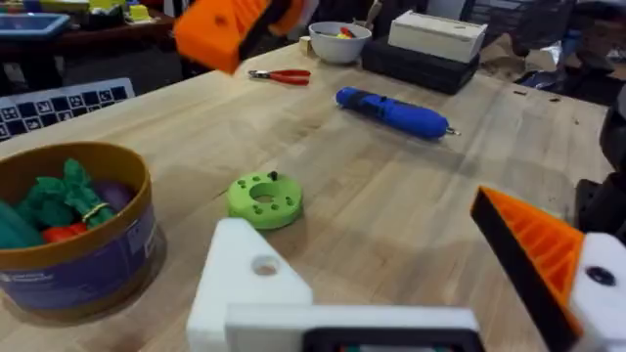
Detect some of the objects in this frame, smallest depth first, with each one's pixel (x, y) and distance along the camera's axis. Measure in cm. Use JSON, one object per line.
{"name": "brown round tub", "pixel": [90, 273], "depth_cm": 26.4}
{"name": "green round plastic part", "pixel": [268, 200], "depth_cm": 43.0}
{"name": "blue electric screwdriver", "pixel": [415, 120], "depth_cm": 57.6}
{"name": "black box", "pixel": [438, 73], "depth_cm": 74.9}
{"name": "red-handled pliers", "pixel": [289, 76], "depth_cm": 75.7}
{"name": "white box", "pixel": [446, 38], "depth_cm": 75.7}
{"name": "white bowl", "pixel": [333, 50], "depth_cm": 82.1}
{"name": "blue tray", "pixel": [15, 26], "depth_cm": 115.9}

